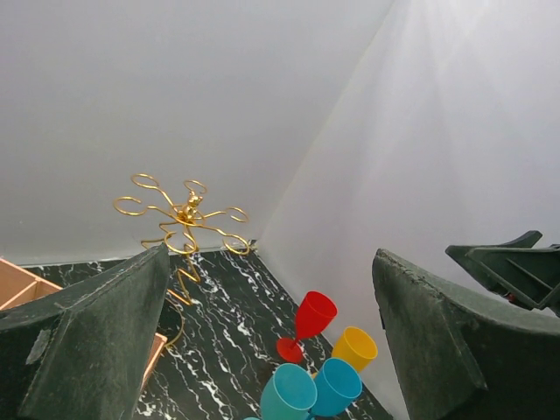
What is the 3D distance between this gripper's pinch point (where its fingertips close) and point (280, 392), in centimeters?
54.5

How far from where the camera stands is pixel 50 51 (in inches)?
22.13

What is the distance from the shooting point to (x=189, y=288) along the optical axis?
0.886 meters

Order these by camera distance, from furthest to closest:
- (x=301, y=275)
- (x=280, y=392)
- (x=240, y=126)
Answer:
(x=301, y=275)
(x=240, y=126)
(x=280, y=392)

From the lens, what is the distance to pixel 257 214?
1162 millimetres

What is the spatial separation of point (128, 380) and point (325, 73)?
95.5 cm

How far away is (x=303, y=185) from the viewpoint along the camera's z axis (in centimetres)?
110.8

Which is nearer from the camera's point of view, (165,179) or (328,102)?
(165,179)

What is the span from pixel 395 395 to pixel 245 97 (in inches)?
32.82

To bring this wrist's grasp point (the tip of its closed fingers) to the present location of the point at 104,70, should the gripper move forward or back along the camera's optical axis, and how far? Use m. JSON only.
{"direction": "forward", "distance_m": 0.478}

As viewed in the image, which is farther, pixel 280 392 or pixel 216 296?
pixel 216 296

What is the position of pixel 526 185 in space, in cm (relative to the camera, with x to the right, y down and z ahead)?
(50.3, -5.4, 67.5)

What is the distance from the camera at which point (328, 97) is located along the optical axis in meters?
1.000

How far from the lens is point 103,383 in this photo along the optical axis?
0.092 m

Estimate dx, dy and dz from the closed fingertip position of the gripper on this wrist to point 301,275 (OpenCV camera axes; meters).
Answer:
(0.090, 0.180, 0.937)

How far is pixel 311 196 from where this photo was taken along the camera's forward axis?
1.077 meters

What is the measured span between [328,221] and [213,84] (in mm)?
501

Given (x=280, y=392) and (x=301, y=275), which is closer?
(x=280, y=392)

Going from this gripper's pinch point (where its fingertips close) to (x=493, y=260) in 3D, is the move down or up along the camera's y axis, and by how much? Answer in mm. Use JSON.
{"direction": "down", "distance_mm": 34}

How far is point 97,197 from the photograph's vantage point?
29.97 inches

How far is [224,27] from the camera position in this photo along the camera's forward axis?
0.712m

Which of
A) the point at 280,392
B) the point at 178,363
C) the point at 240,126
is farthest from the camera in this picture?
the point at 240,126

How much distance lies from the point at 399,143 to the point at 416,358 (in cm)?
84.3

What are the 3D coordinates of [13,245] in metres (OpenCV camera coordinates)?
(-0.542, 0.069, 0.706)

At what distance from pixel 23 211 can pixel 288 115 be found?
669 millimetres

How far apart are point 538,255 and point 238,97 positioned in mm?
685

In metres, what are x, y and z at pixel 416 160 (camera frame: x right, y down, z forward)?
(0.349, -0.126, 0.831)
